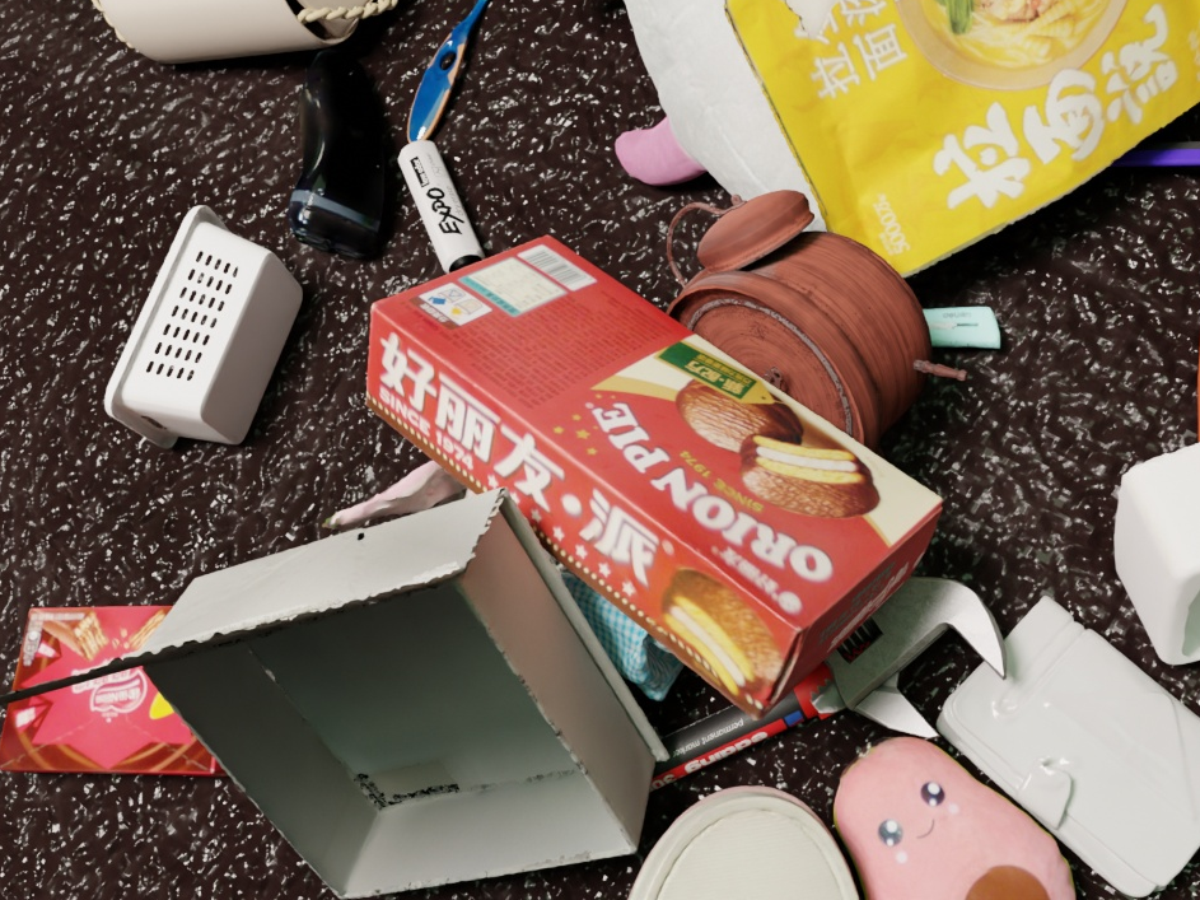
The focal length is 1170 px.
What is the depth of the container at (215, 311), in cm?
66.4
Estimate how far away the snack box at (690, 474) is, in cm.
50.7
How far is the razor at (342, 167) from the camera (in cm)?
70.8
